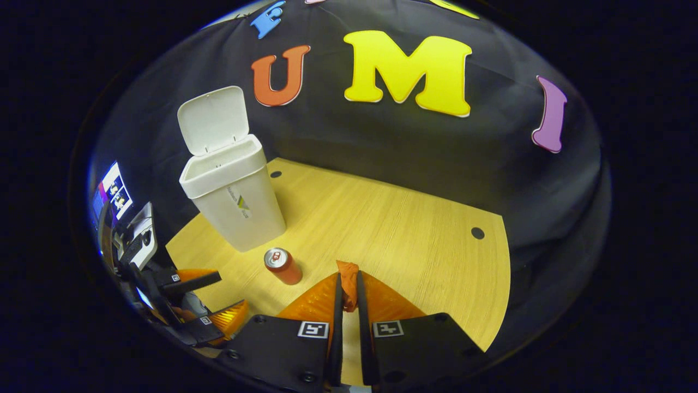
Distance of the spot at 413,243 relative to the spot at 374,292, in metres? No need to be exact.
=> 0.38 metres
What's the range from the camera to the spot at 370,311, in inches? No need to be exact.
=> 3 inches
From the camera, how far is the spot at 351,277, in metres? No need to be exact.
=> 0.13 metres
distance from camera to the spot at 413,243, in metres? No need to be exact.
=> 0.45 metres
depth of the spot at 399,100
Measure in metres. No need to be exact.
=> 0.38 metres
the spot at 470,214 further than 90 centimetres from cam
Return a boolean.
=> false
